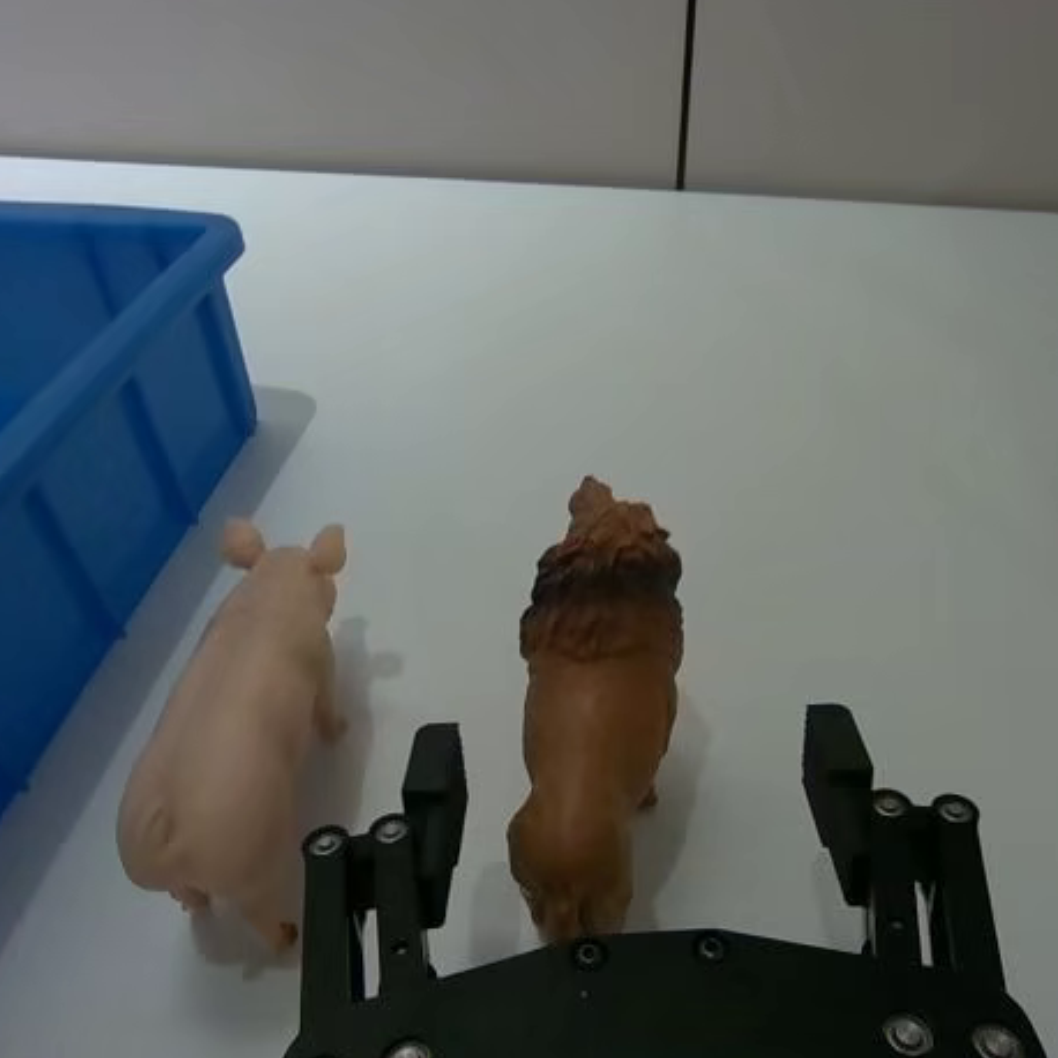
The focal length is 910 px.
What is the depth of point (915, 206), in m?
0.464
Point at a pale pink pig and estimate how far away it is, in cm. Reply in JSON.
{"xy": [209, 832], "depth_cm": 16.0}
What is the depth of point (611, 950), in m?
0.113
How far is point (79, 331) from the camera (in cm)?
31.2
